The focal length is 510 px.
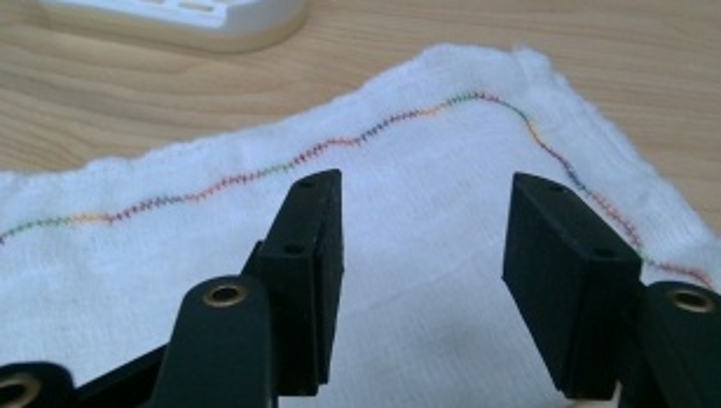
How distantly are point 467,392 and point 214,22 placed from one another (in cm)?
20.4

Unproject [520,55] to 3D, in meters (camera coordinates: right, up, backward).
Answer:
(0.070, 0.065, -0.217)

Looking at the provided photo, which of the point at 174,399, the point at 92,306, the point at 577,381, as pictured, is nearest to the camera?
the point at 174,399

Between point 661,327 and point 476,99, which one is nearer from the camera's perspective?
point 661,327

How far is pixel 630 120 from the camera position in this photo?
200mm

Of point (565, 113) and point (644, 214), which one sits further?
point (565, 113)

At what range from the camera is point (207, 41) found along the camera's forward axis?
255 mm

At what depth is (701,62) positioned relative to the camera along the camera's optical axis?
0.220m

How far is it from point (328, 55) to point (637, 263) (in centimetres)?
20.4

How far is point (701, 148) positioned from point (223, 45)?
0.217 meters

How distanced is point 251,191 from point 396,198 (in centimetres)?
5.2

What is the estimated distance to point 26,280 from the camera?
16.7 cm

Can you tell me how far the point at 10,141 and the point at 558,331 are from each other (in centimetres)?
24.2

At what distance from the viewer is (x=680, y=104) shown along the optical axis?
0.203 metres

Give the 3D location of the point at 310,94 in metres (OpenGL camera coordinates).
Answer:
(-0.022, 0.049, -0.229)

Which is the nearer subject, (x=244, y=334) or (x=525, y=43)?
(x=244, y=334)

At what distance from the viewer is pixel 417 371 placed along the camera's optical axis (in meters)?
0.137

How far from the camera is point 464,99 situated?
20.2 cm

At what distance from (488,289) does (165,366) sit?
0.361 ft

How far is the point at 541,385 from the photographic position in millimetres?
132

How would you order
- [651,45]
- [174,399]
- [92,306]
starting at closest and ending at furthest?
[174,399] < [92,306] < [651,45]

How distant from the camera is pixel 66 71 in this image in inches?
10.25

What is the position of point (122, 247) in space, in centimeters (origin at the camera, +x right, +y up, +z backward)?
(-7.9, -1.4, -17.3)
